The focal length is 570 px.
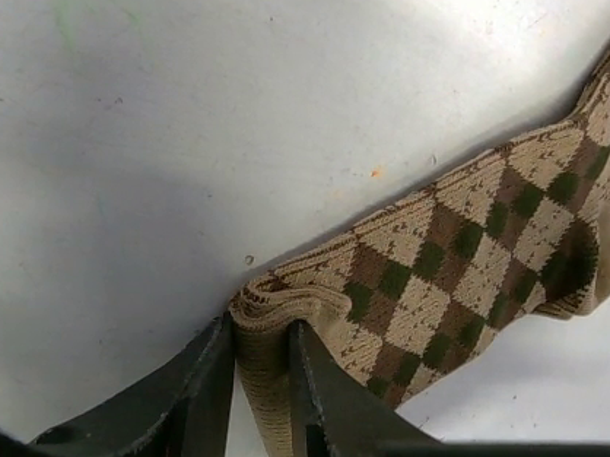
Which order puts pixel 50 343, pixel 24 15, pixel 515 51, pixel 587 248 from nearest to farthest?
pixel 24 15, pixel 50 343, pixel 515 51, pixel 587 248

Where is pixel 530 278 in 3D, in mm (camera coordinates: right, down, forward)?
(81, 18, 207)

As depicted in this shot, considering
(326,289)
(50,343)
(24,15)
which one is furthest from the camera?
(326,289)

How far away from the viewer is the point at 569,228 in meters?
0.21

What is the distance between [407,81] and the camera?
15.4 cm

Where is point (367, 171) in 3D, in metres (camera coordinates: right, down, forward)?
(0.017, -0.015, 0.158)

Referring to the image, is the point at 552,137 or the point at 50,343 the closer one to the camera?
the point at 50,343

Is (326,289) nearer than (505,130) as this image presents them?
Yes

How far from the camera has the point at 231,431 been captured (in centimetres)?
16.6

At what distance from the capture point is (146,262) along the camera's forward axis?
12.9 centimetres

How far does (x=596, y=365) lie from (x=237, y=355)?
0.23 metres

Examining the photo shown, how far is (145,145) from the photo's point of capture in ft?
0.39

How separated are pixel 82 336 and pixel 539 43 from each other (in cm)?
15.5

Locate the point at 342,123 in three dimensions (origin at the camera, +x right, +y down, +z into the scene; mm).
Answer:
(9, -26, 147)

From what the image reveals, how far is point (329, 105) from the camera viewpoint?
0.14 meters

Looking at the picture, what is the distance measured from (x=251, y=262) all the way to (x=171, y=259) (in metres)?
0.02

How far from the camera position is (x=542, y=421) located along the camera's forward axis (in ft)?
0.96

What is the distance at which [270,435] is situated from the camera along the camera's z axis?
0.533 feet

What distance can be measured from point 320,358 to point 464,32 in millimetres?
100

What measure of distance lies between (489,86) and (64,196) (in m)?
0.12

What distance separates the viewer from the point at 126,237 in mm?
124

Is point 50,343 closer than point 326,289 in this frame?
Yes
